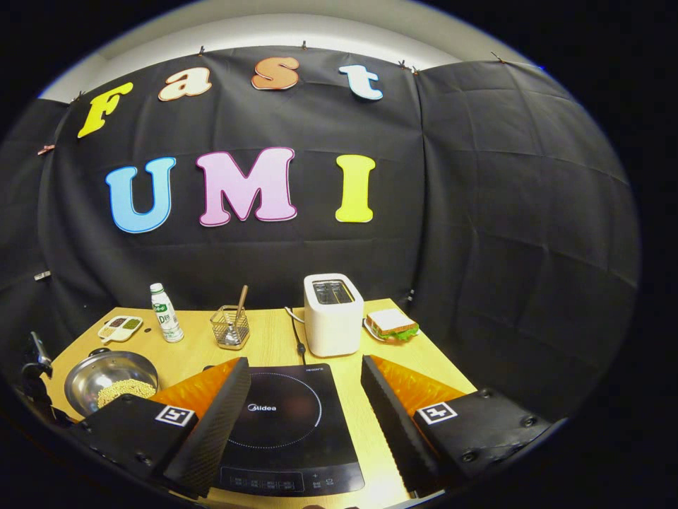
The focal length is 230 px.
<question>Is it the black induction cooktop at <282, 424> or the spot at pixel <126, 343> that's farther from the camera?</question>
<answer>the spot at pixel <126, 343></answer>
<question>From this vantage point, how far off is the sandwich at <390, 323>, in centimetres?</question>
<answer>60.7 cm</answer>
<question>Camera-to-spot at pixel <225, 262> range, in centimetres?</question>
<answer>82.8 cm</answer>
